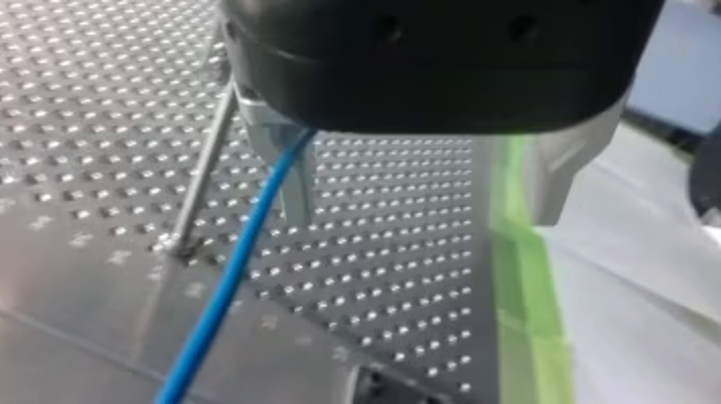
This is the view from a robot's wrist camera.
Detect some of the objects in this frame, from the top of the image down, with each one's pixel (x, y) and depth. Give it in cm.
metal rod: [181, 242]; 32.1 cm
green tape: [535, 356]; 38.3 cm

